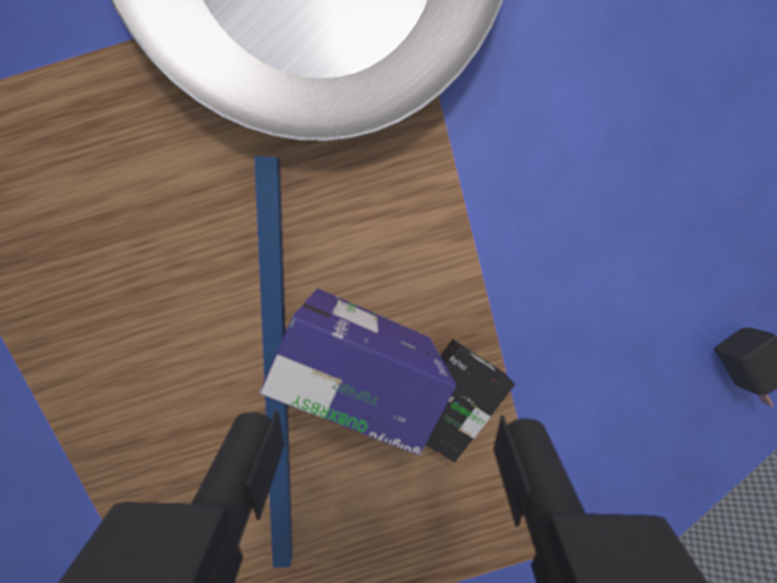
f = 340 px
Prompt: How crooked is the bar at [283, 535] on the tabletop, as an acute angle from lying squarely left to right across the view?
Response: 89°

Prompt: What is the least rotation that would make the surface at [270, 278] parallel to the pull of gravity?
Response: 90°

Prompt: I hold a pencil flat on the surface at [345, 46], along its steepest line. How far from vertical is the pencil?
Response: 90°

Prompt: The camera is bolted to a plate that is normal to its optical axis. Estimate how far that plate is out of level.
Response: 11°

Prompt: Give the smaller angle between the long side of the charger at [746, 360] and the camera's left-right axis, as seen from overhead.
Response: 52°

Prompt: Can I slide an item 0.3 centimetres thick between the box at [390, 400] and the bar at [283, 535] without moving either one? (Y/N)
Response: Y

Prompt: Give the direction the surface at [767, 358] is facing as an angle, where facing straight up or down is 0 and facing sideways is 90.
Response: 0°

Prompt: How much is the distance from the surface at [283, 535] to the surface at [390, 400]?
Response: 16.1 centimetres

